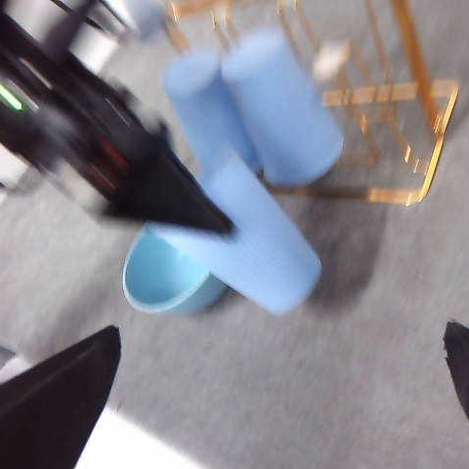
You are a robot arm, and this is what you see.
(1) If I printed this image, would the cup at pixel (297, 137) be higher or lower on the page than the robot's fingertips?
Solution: higher
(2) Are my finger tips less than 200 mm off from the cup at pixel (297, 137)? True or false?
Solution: false
